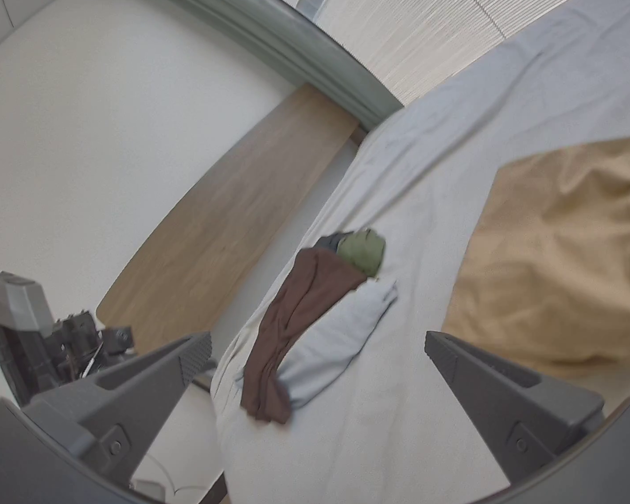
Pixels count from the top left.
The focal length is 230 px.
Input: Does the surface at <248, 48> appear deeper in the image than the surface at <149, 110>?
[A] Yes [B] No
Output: A
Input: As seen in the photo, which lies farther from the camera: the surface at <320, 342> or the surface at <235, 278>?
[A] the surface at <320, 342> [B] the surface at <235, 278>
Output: B
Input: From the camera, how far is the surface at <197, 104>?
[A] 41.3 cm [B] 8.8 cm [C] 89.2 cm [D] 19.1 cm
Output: C
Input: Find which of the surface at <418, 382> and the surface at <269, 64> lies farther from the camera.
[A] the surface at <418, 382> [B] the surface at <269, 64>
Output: B
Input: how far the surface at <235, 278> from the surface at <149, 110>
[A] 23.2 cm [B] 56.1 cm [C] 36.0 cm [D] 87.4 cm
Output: D
